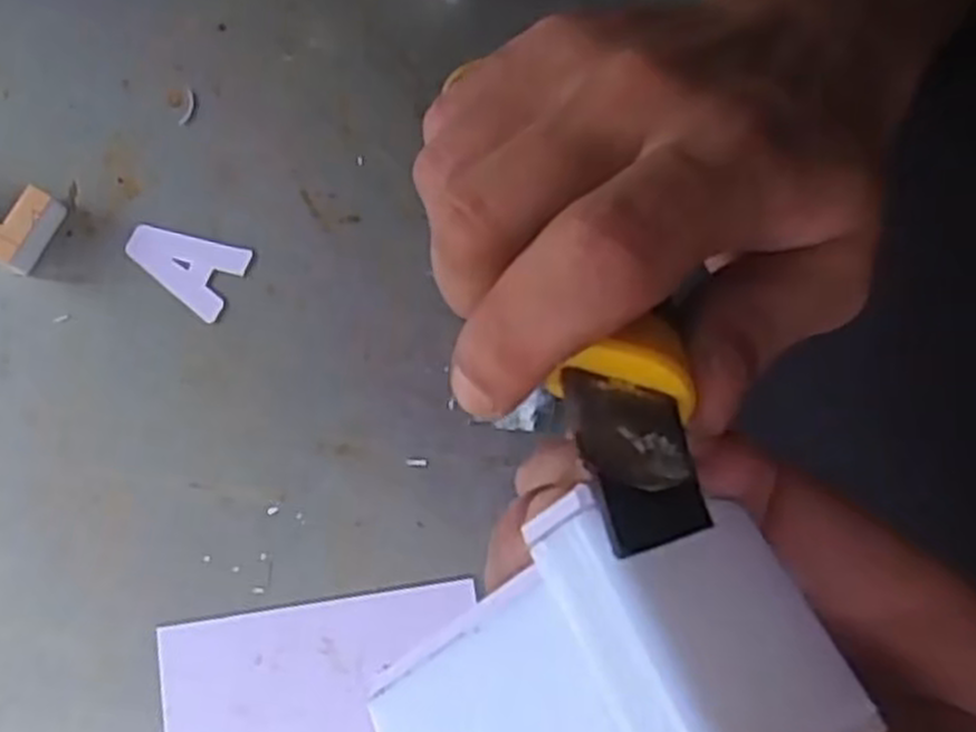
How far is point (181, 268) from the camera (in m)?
0.629
